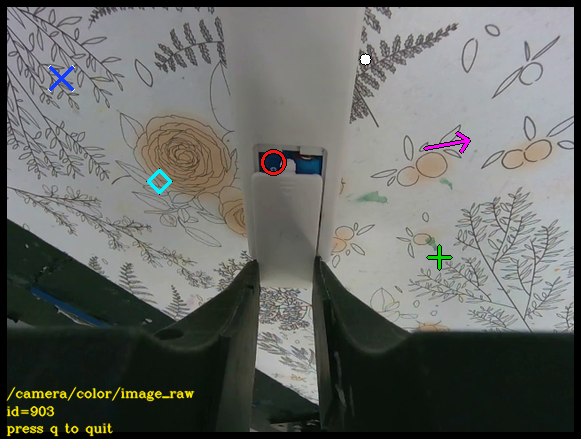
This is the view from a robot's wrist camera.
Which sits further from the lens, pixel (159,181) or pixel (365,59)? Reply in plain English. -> That's pixel (159,181).
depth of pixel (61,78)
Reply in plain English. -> 12.3 centimetres, roughly.
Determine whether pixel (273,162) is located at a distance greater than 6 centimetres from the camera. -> yes
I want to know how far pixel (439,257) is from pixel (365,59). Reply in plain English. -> Straight line: 10.6 centimetres.
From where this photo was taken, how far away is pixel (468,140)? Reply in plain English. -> About 12.5 centimetres.
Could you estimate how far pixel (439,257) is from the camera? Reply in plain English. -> 17.3 centimetres or so.
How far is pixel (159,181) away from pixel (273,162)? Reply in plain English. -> It comes to 6.6 centimetres.
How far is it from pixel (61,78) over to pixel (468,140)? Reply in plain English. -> It comes to 14.8 centimetres.
